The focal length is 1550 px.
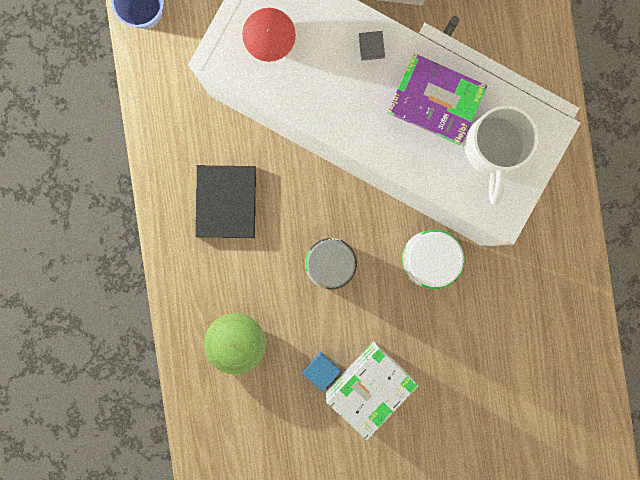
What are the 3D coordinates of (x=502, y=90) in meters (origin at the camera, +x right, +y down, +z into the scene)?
(0.208, -0.171, 1.774)

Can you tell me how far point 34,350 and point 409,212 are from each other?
951 mm

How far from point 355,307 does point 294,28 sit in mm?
451

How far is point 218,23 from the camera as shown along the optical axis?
5.820 ft

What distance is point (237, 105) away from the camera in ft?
6.364

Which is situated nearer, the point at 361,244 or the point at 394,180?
the point at 394,180

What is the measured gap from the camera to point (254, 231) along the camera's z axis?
202.8 centimetres

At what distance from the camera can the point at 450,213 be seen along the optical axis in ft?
5.846

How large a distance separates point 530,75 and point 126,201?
934mm

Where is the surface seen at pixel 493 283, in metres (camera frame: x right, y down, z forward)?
(0.228, 0.057, 2.044)

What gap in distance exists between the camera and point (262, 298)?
204.3cm

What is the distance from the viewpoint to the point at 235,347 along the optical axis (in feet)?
6.460

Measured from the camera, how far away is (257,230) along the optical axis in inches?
80.48

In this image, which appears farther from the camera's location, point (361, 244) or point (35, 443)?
point (35, 443)

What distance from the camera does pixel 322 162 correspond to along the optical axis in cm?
204.5

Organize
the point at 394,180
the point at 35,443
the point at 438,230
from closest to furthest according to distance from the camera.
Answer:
1. the point at 394,180
2. the point at 438,230
3. the point at 35,443

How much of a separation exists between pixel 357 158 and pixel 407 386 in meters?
0.298
